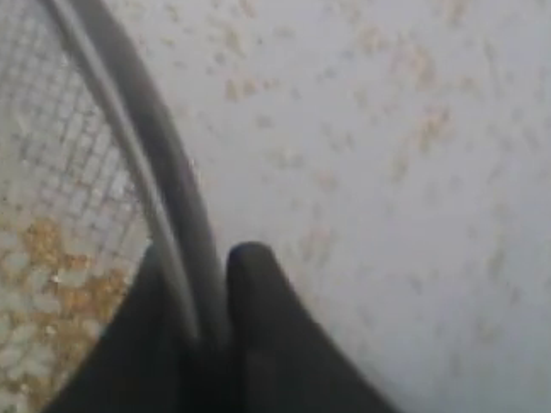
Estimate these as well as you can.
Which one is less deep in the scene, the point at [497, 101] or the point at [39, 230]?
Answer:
the point at [39, 230]
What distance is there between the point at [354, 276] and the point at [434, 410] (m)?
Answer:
0.037 meters
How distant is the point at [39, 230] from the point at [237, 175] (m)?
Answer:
0.092 meters
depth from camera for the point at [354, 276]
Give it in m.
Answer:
0.217 meters
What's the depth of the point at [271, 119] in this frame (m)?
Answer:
0.218 meters
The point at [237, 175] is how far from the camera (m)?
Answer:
0.218 meters
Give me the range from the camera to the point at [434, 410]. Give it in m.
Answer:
0.216 meters
